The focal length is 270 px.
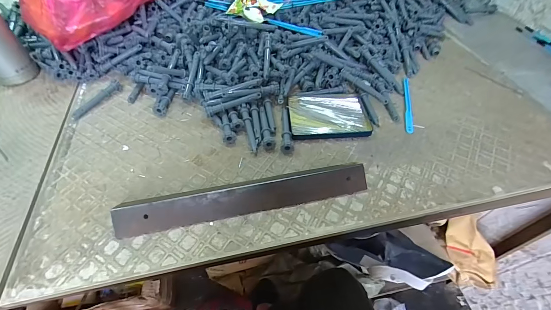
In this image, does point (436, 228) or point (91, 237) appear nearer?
point (91, 237)

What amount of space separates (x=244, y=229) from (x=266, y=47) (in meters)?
0.33

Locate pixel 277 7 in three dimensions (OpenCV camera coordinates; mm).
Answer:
(3, -288, 537)

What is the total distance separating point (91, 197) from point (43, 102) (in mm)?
242

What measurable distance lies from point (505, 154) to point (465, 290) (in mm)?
788

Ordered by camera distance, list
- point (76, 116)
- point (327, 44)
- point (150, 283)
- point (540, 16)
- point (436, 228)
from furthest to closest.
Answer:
1. point (436, 228)
2. point (150, 283)
3. point (540, 16)
4. point (327, 44)
5. point (76, 116)

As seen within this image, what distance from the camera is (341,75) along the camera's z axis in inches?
18.88

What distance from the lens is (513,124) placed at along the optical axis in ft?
1.45

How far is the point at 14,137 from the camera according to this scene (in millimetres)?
417

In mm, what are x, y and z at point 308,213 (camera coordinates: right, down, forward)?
(42, 74, 349)

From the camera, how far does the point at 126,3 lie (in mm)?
502

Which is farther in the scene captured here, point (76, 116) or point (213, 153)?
point (76, 116)

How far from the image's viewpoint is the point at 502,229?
2.601ft

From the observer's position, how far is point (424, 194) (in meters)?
0.37

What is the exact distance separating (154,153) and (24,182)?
6.64 inches

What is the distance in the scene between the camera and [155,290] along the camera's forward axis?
0.80 meters

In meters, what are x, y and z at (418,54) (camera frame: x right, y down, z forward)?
(0.298, -0.209, 0.569)

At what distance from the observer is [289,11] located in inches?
21.91

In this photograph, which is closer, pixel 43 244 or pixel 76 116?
pixel 43 244

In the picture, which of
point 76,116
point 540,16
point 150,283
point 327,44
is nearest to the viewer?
point 76,116

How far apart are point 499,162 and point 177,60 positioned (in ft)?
1.79

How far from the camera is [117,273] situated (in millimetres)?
301

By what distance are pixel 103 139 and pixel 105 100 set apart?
9.6 cm
